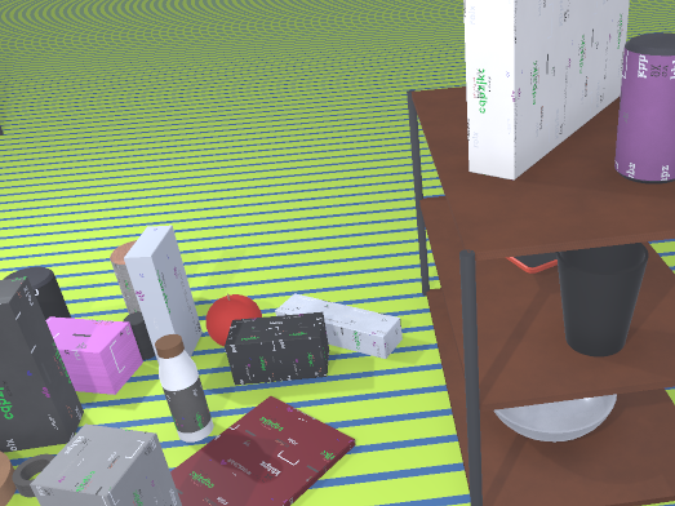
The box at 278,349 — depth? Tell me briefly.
I'd estimate 92.4 cm.

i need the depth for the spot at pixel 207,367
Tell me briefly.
Maybe 100.2 cm.

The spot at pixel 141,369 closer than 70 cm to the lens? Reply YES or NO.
NO

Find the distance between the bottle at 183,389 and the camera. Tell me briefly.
Estimated at 83.3 cm.

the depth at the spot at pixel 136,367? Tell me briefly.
Somewhere near 101.7 cm.

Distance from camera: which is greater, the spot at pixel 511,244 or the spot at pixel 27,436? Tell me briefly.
I think the spot at pixel 27,436.

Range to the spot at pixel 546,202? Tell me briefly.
Close to 59.6 cm.

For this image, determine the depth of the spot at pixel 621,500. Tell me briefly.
Somewhere near 68.1 cm.

